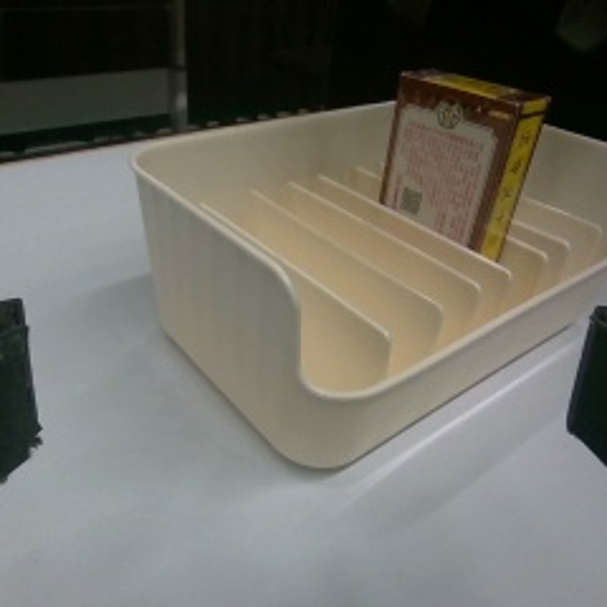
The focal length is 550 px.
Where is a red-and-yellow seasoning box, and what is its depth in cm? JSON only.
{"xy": [469, 120], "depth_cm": 24.1}
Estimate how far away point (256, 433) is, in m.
0.234
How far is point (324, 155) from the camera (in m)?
0.308
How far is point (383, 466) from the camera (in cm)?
22.3
